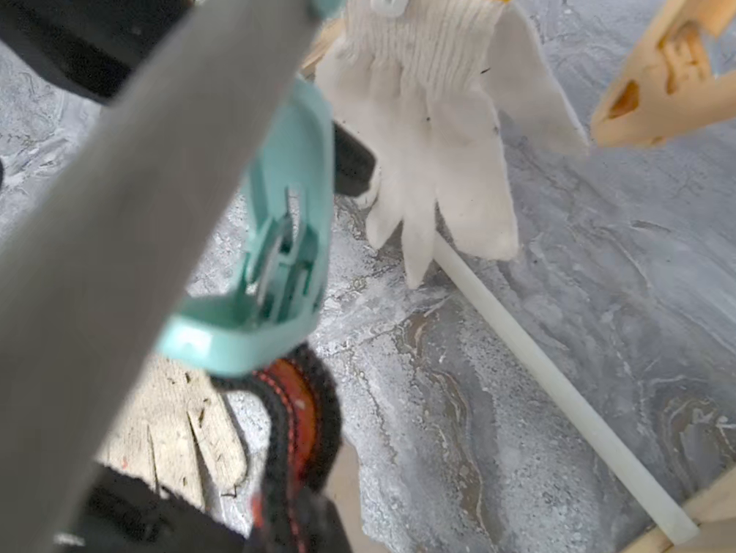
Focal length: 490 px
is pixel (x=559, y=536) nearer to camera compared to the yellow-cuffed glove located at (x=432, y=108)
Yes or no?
No.
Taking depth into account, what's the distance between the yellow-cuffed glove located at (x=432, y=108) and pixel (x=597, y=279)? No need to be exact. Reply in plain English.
It comes to 0.20 meters.
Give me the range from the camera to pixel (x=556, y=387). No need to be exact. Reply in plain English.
Depth: 0.33 meters.
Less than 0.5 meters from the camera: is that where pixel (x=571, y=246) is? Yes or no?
Yes.
